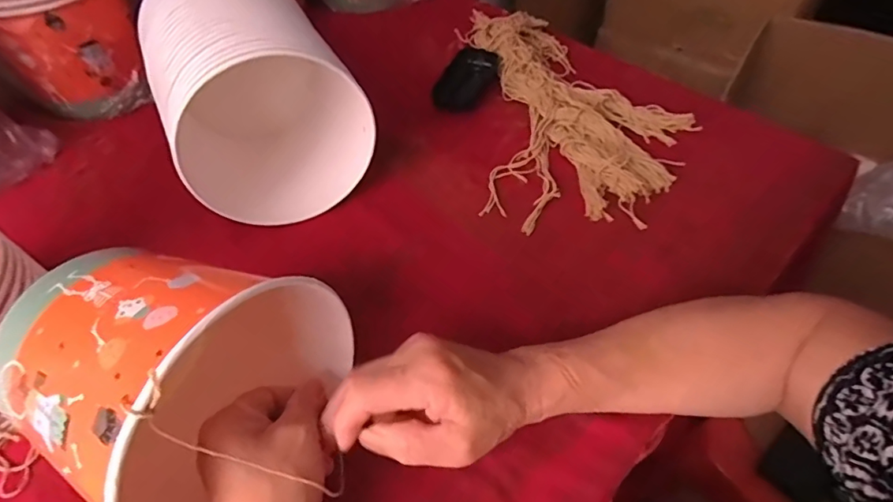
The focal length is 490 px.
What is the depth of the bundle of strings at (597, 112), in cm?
55.8
